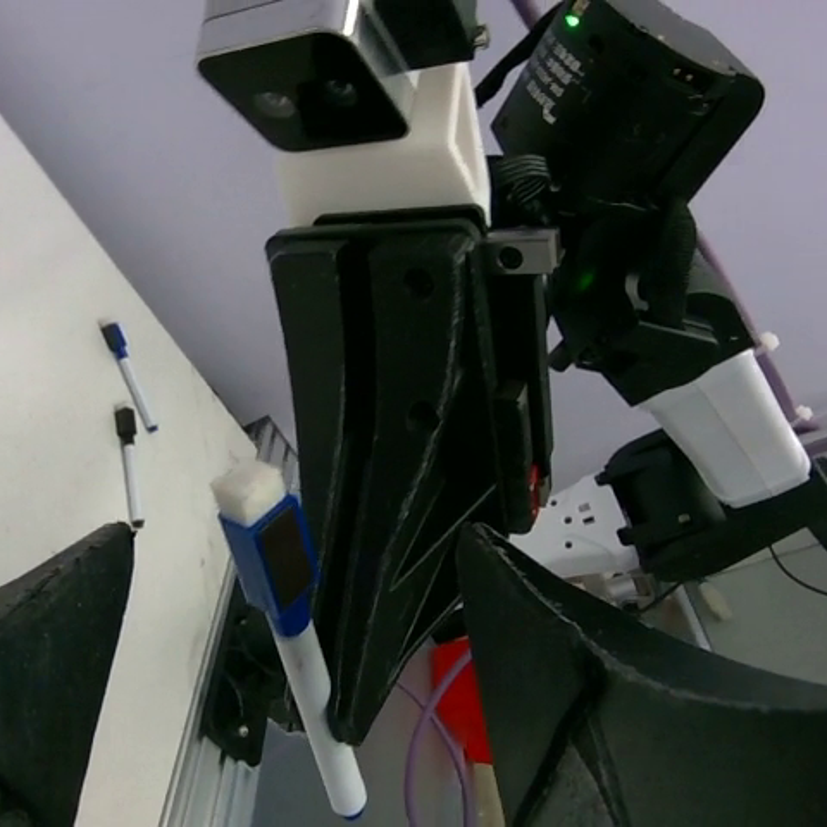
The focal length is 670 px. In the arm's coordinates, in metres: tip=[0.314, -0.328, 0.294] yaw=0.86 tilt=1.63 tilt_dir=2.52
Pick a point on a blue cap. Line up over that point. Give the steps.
Blue cap: pixel (271, 550)
Going straight down, the gripper lands at: (304, 529)
Offset right in the picture ≈ -0.012 m
Offset up in the picture ≈ -0.013 m
Picture right, in the arm's axes = (cos(yaw), sin(yaw)) = (cos(0.86), sin(0.86)) = (0.652, 0.758)
Picture up, in the arm's axes = (-sin(yaw), cos(yaw)) = (-0.758, 0.652)
Move = offset right × picture right + offset up × picture up = -0.012 × (0.652, 0.758) + (-0.013) × (-0.758, 0.652) = (0.002, -0.018) m
Goal = tip + move = (0.314, -0.328) + (0.002, -0.018) = (0.316, -0.346) m
Distance to move = √(0.002² + (-0.018)²) = 0.018 m
Lined up already (within 0.02 m)? 0.018 < 0.02, so yes
